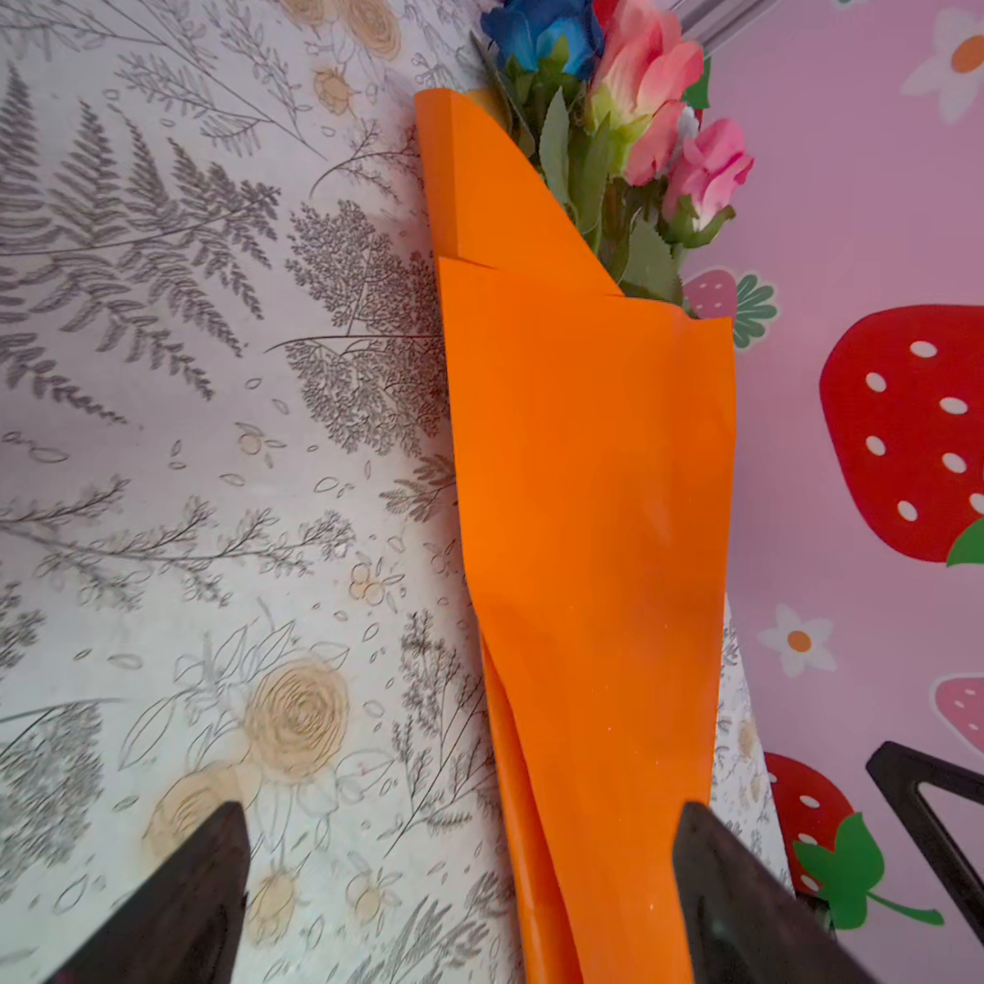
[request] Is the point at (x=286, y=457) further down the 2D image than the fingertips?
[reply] No.
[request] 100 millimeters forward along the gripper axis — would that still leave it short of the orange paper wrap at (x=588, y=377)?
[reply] yes
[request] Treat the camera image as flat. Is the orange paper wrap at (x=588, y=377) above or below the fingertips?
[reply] The orange paper wrap at (x=588, y=377) appears above the fingertips in the camera image.
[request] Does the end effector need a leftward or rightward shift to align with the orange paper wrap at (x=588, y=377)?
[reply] Looks like right.
